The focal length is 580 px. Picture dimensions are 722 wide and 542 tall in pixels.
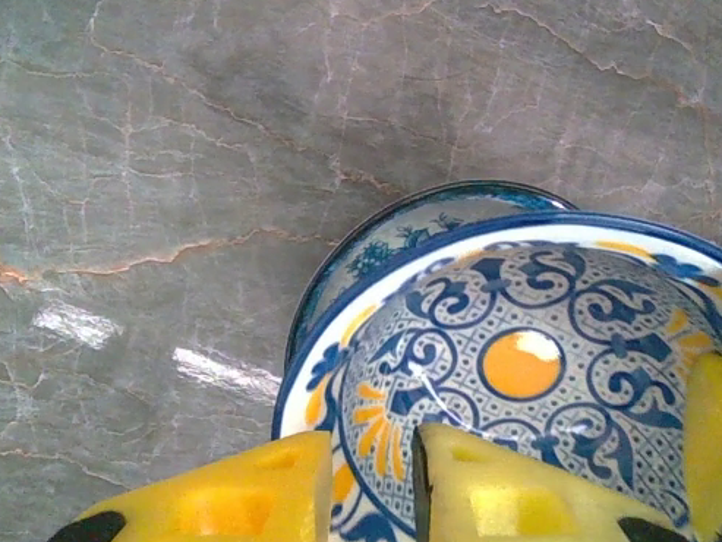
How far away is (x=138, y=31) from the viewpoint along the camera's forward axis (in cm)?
18.8

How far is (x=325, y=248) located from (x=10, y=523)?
166mm

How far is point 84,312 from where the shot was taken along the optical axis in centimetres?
21.2

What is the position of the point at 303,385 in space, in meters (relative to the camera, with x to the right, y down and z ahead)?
(-0.012, 0.024, 0.121)

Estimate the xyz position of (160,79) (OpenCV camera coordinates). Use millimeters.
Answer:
(-69, -66, 194)

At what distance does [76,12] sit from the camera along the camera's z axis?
0.602 ft

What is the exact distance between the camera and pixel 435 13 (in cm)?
20.4

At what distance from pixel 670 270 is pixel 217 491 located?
0.310 ft

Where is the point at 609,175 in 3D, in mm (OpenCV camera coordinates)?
(103, -40, 236)

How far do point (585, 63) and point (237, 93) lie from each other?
0.134m

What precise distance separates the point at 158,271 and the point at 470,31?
14.6cm

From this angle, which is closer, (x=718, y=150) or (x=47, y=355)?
(x=47, y=355)

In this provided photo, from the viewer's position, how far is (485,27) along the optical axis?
209 millimetres

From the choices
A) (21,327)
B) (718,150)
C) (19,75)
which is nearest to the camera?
(19,75)

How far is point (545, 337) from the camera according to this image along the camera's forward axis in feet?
0.530

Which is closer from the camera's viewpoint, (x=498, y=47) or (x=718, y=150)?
(x=498, y=47)

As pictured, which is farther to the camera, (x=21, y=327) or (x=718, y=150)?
(x=718, y=150)

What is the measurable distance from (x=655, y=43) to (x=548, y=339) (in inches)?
5.56

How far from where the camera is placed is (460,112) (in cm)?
21.7

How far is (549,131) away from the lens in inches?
8.87

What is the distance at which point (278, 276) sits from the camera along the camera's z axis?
0.729 feet

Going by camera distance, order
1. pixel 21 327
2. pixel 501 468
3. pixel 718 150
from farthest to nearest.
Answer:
pixel 718 150
pixel 21 327
pixel 501 468

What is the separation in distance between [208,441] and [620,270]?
0.566 ft
